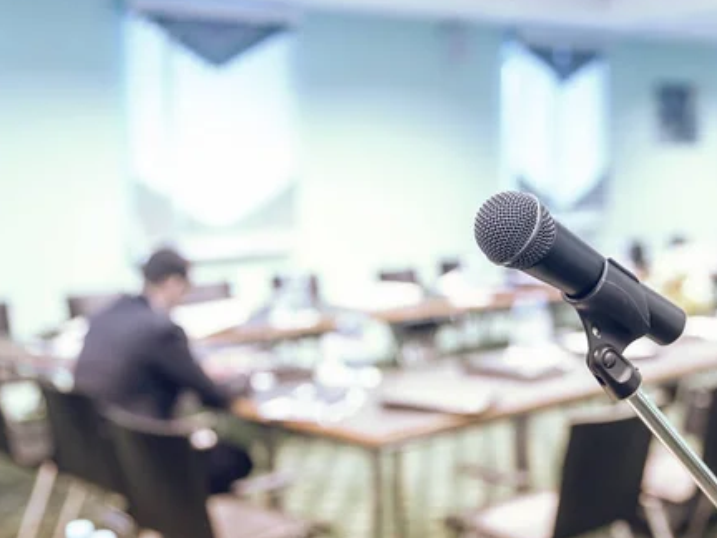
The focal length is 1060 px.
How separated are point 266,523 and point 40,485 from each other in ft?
4.31

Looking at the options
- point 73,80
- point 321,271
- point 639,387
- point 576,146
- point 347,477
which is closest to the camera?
point 639,387

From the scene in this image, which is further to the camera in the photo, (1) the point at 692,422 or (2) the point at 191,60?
(2) the point at 191,60

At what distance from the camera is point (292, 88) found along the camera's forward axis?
8.20 meters

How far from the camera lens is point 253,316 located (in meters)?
5.74

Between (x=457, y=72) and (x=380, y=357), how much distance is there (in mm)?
2661

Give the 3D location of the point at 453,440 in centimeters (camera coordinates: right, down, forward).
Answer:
(56, 100, 617)

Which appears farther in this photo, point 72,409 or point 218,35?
point 218,35

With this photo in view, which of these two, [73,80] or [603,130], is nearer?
[73,80]

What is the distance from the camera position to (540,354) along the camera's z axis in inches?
171

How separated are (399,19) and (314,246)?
6.92 ft

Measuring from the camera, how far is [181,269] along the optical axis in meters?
3.96

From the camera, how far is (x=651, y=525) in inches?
132

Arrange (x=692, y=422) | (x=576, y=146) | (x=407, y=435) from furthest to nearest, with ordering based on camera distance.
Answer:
(x=576, y=146)
(x=692, y=422)
(x=407, y=435)

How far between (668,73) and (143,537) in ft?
30.7

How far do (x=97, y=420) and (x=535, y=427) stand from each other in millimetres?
3637

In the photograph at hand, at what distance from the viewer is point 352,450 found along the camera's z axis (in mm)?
6027

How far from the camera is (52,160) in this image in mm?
7137

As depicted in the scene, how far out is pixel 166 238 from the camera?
7596 millimetres

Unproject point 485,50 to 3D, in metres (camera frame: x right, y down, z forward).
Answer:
(1.15, -1.98, 9.59)

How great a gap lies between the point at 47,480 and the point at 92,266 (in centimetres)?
338

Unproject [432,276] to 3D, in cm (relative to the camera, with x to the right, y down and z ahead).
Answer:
(66, 7, 947)

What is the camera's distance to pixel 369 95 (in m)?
8.76
